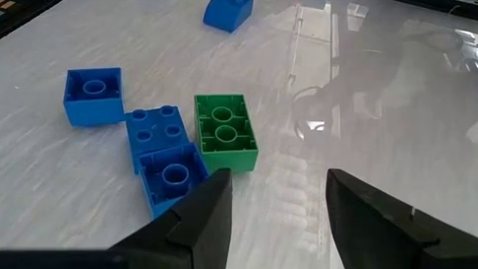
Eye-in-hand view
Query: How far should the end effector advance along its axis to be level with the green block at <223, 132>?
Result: ~7.8 cm.
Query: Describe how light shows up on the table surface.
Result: The shiny tabletop shows bright reflections and glare, mostly on the right side.
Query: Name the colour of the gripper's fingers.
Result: Black
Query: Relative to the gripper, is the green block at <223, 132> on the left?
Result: Yes.
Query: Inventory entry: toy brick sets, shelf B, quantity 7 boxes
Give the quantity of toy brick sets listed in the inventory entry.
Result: 7 boxes
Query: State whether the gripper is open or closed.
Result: The gripper is open, with a gap between its two fingers.
